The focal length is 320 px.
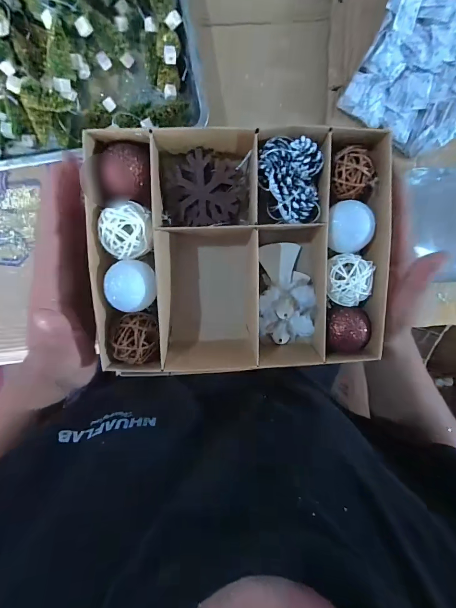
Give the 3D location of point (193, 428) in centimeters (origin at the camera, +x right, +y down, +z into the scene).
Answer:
(-2.8, 9.8, 25.7)

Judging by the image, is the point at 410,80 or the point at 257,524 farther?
the point at 410,80

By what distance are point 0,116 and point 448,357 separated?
1.594 meters

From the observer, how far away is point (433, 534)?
20.5cm

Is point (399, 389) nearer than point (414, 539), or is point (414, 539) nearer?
point (414, 539)

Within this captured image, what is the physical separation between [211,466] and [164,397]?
0.322 feet

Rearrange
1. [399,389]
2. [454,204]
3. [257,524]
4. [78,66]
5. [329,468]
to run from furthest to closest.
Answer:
1. [454,204]
2. [78,66]
3. [399,389]
4. [329,468]
5. [257,524]

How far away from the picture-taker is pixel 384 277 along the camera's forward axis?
0.776 feet

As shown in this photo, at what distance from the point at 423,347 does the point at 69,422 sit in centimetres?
69.5

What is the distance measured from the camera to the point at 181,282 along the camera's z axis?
0.865 ft

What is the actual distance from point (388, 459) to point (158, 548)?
7.78 inches

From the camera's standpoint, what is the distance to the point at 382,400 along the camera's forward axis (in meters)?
0.324

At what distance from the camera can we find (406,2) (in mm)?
456

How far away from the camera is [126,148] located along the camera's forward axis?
22.6 cm

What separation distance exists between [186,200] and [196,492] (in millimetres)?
199

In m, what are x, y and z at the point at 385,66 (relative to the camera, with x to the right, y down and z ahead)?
(0.233, -0.352, 0.479)

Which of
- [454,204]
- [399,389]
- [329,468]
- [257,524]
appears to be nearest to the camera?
[257,524]

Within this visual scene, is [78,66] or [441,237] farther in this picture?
[441,237]

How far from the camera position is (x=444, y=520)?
0.217 metres

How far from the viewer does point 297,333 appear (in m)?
0.273

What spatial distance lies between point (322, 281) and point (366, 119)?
403 millimetres

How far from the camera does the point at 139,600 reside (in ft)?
0.525

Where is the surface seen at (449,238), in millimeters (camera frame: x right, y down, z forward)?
(391, -115, 573)
